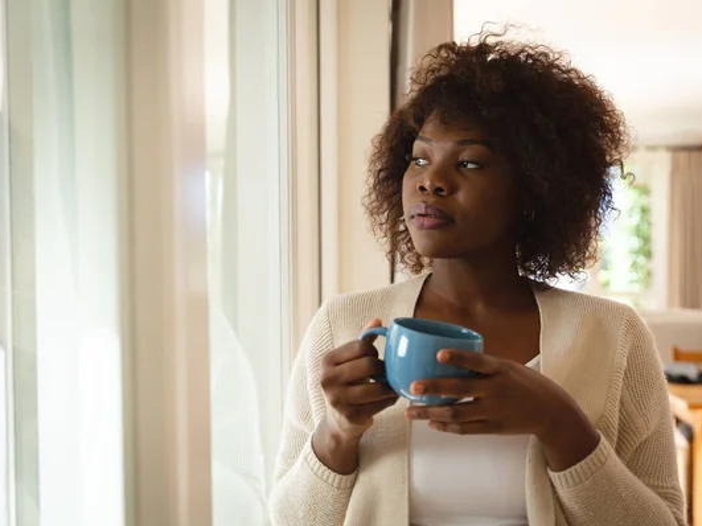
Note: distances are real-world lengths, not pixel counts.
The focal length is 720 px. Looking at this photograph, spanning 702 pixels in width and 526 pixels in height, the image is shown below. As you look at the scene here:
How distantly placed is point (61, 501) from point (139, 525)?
122 millimetres

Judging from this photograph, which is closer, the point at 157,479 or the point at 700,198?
the point at 157,479

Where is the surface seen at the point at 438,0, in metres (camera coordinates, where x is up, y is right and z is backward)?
(0.64, 0.21, -1.75)

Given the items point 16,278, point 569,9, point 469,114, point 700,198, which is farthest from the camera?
point 700,198

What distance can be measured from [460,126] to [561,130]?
0.15 m

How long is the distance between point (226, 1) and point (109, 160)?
0.62 metres

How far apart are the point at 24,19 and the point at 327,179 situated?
1.33m

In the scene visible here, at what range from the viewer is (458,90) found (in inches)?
37.7

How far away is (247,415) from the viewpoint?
1308mm

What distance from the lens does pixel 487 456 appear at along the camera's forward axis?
2.95ft

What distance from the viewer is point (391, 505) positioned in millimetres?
888

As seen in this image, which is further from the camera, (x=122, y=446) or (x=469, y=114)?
(x=469, y=114)

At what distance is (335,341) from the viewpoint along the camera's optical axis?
98 cm

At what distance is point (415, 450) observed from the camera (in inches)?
36.1

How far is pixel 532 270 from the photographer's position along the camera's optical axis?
1.09 metres

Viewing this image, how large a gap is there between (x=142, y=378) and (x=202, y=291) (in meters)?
0.15

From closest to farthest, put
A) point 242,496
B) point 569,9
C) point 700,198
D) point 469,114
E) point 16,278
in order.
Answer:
1. point 16,278
2. point 469,114
3. point 242,496
4. point 569,9
5. point 700,198

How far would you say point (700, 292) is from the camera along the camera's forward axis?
27.5 ft

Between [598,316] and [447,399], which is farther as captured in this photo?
[598,316]

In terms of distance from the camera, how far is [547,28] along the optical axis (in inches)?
164

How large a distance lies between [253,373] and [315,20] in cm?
98

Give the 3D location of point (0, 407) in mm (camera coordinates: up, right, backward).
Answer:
(-114, -276, -566)

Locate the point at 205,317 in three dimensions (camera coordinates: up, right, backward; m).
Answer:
(-0.07, -0.17, -0.86)
